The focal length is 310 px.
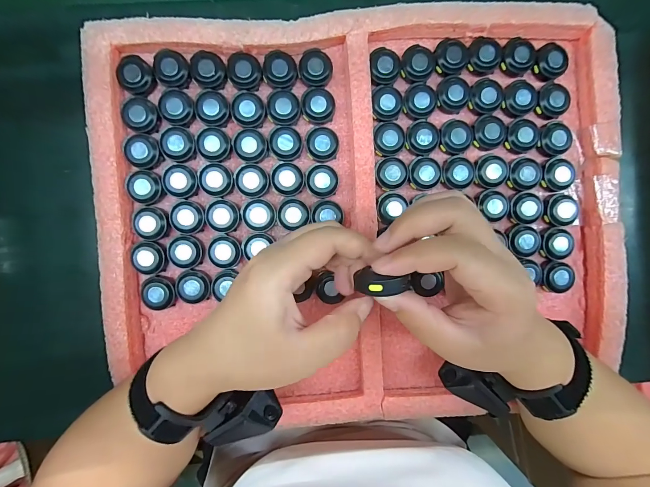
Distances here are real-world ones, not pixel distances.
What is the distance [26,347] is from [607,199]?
635 mm

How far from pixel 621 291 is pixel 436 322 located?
0.758 ft

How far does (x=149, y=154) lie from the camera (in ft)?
0.886

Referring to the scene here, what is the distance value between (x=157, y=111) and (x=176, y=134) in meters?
0.027

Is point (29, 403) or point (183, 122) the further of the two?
point (29, 403)

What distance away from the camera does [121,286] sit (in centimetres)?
27.2

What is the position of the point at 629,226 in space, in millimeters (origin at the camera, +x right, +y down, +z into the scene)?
(330, -18, 335)

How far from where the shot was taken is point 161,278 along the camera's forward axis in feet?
0.927

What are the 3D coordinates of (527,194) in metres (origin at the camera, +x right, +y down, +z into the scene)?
(0.187, -0.045, 0.287)

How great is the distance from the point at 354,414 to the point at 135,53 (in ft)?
1.223

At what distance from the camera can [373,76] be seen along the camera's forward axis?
0.275m

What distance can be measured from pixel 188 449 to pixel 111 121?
0.283 m

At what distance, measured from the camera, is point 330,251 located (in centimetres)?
17.3

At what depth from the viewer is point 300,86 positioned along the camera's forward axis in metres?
0.286

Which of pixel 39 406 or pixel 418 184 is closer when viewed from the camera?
pixel 418 184

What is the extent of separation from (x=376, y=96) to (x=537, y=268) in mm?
213

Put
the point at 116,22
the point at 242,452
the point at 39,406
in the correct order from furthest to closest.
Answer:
1. the point at 39,406
2. the point at 242,452
3. the point at 116,22

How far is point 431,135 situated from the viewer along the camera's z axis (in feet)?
0.907

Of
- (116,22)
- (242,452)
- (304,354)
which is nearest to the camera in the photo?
(304,354)

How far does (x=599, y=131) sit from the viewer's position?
279 millimetres

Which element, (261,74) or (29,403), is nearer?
(261,74)

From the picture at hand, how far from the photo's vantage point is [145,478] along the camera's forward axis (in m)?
0.232

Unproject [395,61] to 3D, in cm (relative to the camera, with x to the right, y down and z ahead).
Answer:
(6.2, -15.9, 27.3)
